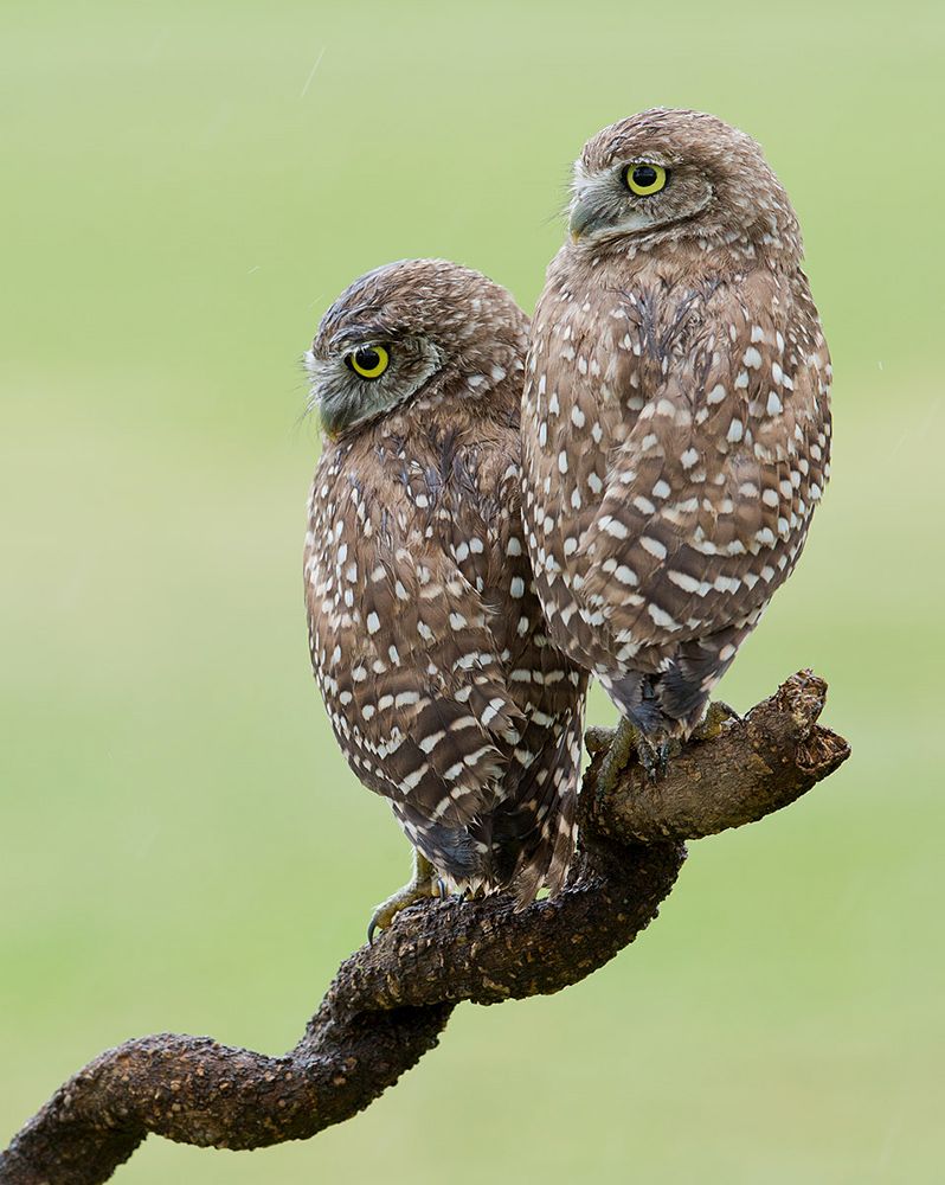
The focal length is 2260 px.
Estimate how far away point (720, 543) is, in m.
0.68
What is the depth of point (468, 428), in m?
0.77
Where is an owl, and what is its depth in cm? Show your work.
Location: (437, 582)
Opposite edges: (394, 264), (480, 890)
Span in pixels = √((480 − 394)² + (890 − 264)²) = 632 px
Actual span ≈ 21.0 cm
Depth = focal length × actual span ÷ span in pixels = 2260 × 21.0 ÷ 632 = 75.1 cm
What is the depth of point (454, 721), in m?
0.73
